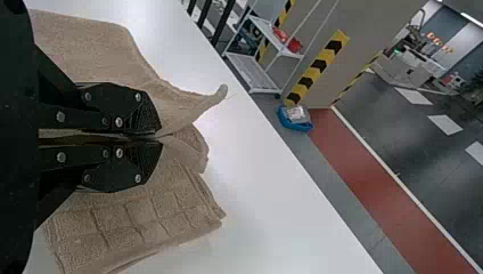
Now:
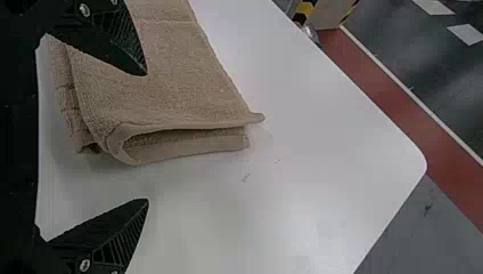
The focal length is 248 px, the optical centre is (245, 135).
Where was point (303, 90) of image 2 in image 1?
[288, 244]
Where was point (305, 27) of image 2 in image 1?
[299, 107]
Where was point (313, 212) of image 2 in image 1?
out of view
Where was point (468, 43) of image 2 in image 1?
[447, 133]
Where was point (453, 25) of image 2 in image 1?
[433, 115]
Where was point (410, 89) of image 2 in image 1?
[397, 175]
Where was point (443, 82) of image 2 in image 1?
[427, 170]
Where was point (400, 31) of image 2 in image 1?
[385, 116]
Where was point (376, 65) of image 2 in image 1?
[363, 148]
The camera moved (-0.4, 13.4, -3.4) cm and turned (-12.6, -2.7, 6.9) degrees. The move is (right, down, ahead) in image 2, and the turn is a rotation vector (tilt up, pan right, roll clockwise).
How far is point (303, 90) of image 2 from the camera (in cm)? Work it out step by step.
Match in image 1: (288, 244)
Lens distortion: small
Without the rotation = (288, 244) rotated by (12.6, 2.7, -6.9) degrees = (306, 178)
Shift in y = 178 - 90 = 88 px
Pixels from centre = 178 - 135 = 43 px
Depth = (focal length · move down - pixels from centre · move ahead) / shift = (248 · 13.4 - 43 · (-3.4)) / 88 = (3323.2 - (-146.2)) / 88 = 3469.4 / 88 = 39.4 cm
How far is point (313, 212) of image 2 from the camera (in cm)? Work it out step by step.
Match in image 1: out of view, so can't triangulate
Depth ≈ 26.9 cm
